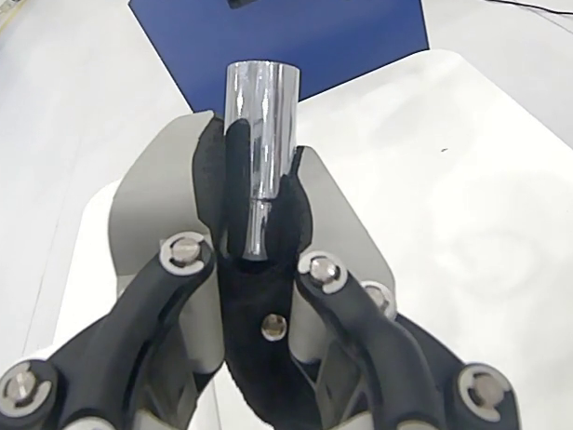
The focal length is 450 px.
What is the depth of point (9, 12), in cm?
529.0
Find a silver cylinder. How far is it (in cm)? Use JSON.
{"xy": [260, 90], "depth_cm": 11.5}
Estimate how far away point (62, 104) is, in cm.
263.6
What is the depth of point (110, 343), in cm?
7.3
